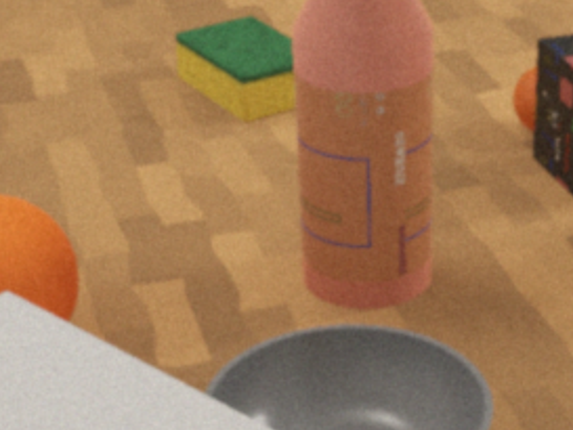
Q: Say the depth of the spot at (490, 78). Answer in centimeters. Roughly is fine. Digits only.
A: 93
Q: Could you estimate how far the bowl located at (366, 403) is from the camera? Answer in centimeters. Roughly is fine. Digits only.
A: 60
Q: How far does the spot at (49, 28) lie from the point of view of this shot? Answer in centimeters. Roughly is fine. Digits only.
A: 104
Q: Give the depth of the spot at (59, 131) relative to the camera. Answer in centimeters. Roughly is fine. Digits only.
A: 88
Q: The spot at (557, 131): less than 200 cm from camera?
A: yes
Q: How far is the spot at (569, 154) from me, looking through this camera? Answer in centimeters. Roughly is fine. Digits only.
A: 77
